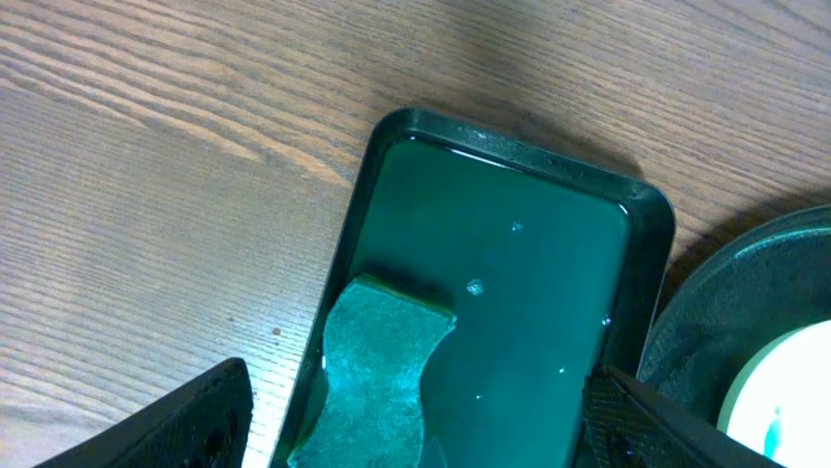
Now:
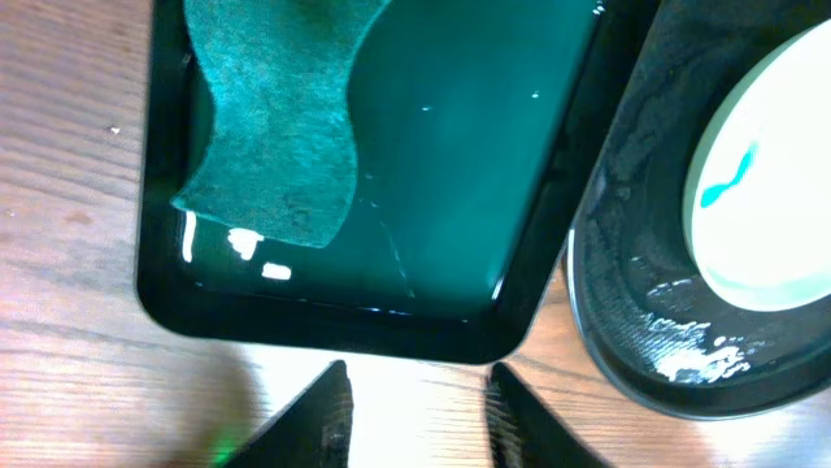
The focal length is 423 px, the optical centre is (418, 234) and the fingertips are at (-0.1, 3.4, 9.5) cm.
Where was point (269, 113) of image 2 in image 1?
[366, 401]
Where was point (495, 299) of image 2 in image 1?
out of view
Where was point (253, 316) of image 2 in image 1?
out of view
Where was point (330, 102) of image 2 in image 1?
[408, 390]
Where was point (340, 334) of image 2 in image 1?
out of view
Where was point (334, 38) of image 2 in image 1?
[416, 350]
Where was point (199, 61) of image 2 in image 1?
[324, 359]
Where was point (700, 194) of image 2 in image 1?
out of view
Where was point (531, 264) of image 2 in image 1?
out of view
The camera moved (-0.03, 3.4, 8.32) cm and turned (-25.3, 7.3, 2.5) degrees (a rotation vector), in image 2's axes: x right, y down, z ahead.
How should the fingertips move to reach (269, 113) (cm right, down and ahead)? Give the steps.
In image 1: (366, 401)
Lens distortion: small
Corrected for the turn = (366, 401) rotated by (25.3, -7.3, -2.5) degrees = (318, 211)
Shift in y = 211 - 113 = 98 px
Pixels from centre = 211 - 234 = -23 px
Depth = (focal length * move down - pixels from centre * move ahead) / shift = (423 * 3.4 - (-23) * 8.32) / 98 = (1438.2 - (-191.36)) / 98 = 1629.56 / 98 = 16.6 cm
Right of the camera = (x - centre x) * depth / focal length = (269 - 418) * 16.6 / 423 = -5.8 cm
Down from the camera = (y - centre y) * depth / focal length = (113 - 234) * 16.6 / 423 = -4.7 cm
Offset = (right, down, depth) - fingertips = (-5.8, -4.7, 16.6) - (-0.1, 3.4, 9.5) = (-5.7, -8.1, 7.1) cm
Is that point where the fingertips would close? no
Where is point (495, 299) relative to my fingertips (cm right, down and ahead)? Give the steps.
In image 1: out of view, so can't triangulate
Estimated depth ≈ 25.3 cm
Right of the camera = (x - centre x) * depth / focal length = (495 - 418) * 25.3 / 423 = 4.6 cm
Down from the camera = (y - centre y) * depth / focal length = (299 - 234) * 25.3 / 423 = 3.9 cm
Offset = (right, down, depth) - fingertips = (4.6, 3.9, 25.3) - (-0.1, 3.4, 9.5) = (4.7, 0.5, 15.8) cm
Is that point where the fingertips would close? no
